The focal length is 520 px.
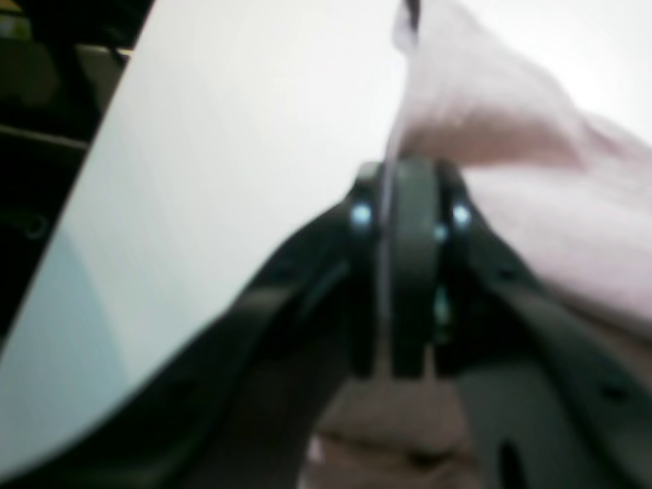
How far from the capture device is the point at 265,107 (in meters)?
0.304

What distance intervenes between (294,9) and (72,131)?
515mm

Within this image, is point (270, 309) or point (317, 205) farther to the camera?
point (317, 205)

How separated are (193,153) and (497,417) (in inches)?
10.28

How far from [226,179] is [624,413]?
0.864 ft

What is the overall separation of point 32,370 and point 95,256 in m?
0.067

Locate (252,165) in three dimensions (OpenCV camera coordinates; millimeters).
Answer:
(-40, -45, 296)

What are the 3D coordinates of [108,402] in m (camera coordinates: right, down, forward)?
(-0.108, 0.080, 0.281)

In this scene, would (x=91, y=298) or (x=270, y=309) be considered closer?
(x=270, y=309)

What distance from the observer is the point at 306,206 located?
0.278 meters

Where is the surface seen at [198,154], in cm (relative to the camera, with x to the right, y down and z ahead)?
(-7.2, -5.2, 30.8)

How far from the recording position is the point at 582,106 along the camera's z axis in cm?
24.9

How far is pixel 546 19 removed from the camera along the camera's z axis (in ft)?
0.882

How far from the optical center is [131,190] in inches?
12.36

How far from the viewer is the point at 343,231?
3.82 inches

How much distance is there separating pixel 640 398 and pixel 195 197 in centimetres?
26.9

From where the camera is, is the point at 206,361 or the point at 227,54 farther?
the point at 227,54

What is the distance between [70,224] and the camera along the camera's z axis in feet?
1.044

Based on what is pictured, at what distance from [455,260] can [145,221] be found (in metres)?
0.245

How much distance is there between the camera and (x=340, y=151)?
28.2 centimetres

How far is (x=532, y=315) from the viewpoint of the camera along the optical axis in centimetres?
7.4
